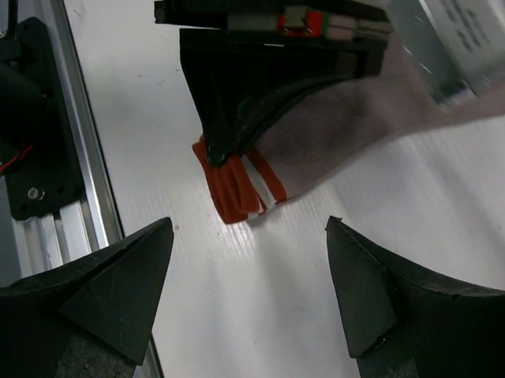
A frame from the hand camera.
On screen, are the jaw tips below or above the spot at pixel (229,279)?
Above

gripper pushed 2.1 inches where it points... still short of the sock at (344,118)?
Yes

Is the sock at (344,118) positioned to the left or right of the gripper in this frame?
right

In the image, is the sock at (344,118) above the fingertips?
Yes

